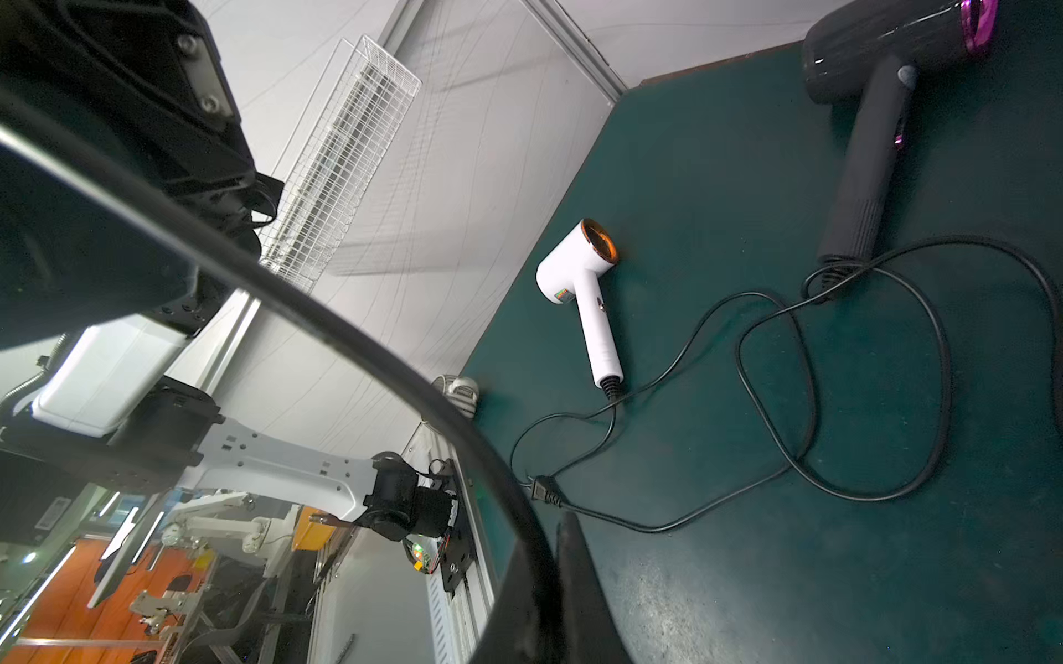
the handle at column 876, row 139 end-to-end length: 17.0 centimeters.
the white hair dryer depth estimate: 52.4 centimeters.
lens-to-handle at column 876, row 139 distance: 30.1 centimeters.
